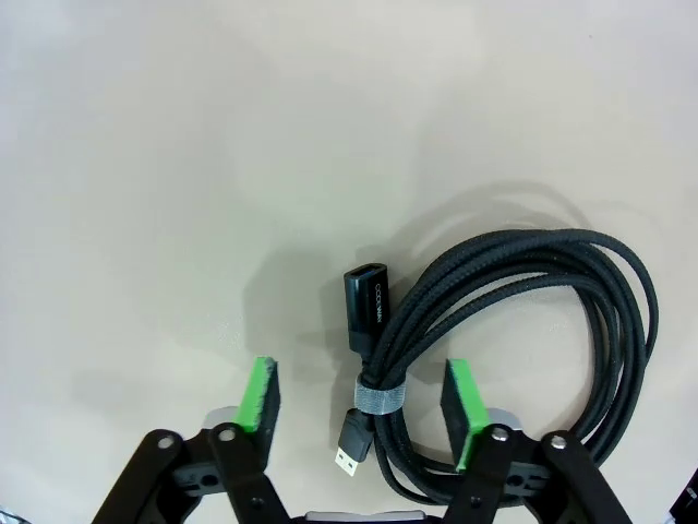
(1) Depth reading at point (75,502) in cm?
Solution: The depth of point (75,502) is 21.2cm.
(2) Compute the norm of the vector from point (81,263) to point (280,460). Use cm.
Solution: The distance from point (81,263) to point (280,460) is 13.4cm.
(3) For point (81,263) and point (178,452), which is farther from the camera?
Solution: Measured from the camera, the farther of point (81,263) and point (178,452) is point (81,263).
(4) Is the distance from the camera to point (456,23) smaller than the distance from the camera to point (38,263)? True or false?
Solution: True.
